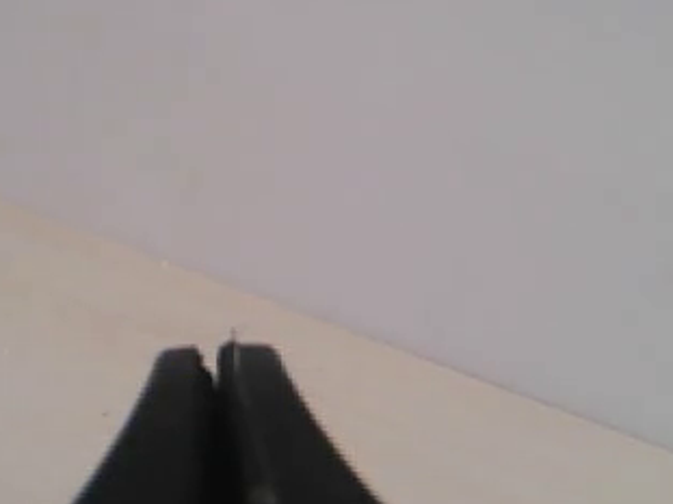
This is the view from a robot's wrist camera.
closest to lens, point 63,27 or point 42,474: point 42,474
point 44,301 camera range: 64.7 cm
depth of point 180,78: 67.5 cm
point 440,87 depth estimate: 64.2 cm
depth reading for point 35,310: 63.3 cm
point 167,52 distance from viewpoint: 66.9 cm
